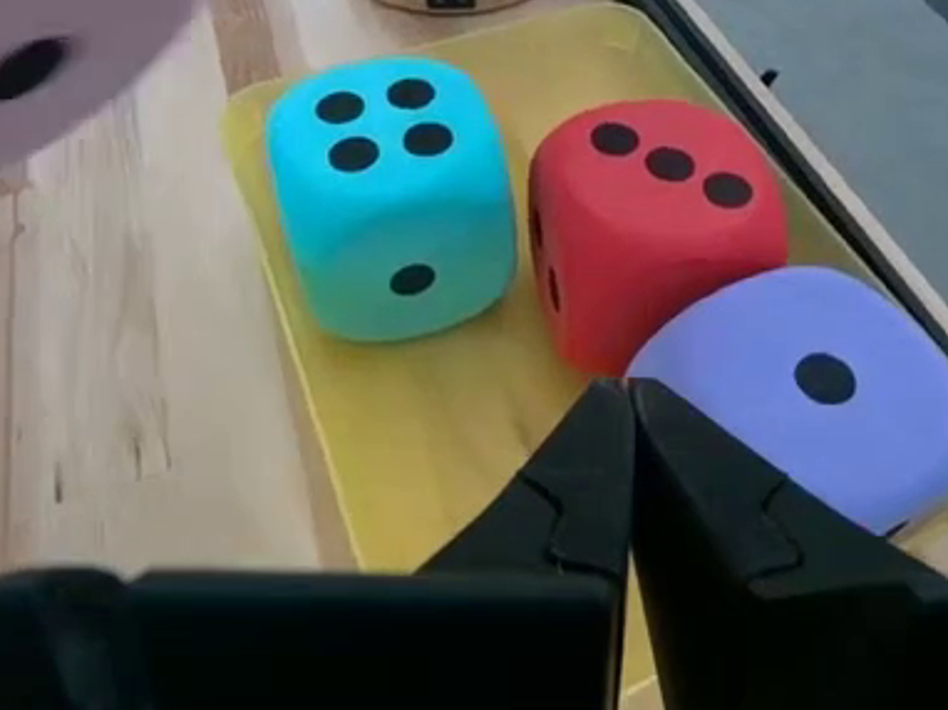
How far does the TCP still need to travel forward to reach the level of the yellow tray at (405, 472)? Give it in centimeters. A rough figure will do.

15

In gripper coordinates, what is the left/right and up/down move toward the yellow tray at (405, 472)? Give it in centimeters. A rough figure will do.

6 to the left, 11 down

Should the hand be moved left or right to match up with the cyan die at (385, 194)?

left

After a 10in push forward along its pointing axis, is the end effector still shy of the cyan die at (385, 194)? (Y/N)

N

